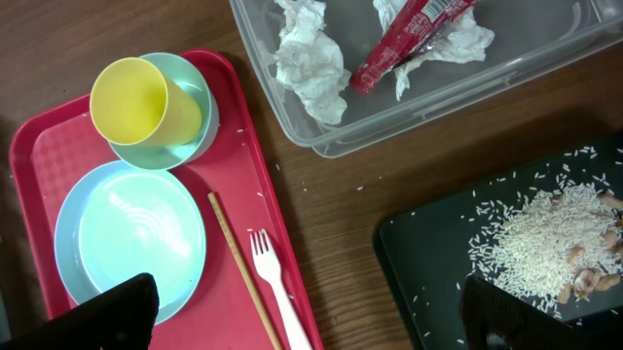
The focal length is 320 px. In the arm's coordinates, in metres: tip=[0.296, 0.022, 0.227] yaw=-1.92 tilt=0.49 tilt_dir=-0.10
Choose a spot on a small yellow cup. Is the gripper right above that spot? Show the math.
Small yellow cup: at (146, 113)
Spot straight below the gripper: (338, 219)
Offset right in the picture ≈ -0.190 m
Offset up in the picture ≈ 0.104 m
Picture right, in the arm's axes = (cos(yaw), sin(yaw)) = (cos(-1.92), sin(-1.92)) = (-0.342, -0.940)
Picture up, in the arm's axes = (-sin(yaw), cos(yaw)) = (0.940, -0.342)
Move = offset right · picture right + offset up · picture up = -0.190 · (-0.342, -0.940) + 0.104 · (0.940, -0.342) = (0.163, 0.143) m
Goal = tip + move = (0.296, 0.022) + (0.163, 0.143) = (0.459, 0.165) m
Distance to move = √(0.163² + 0.143²) = 0.217 m
Lined up (within 0.02 m)? 0.217 ≥ 0.02, so no
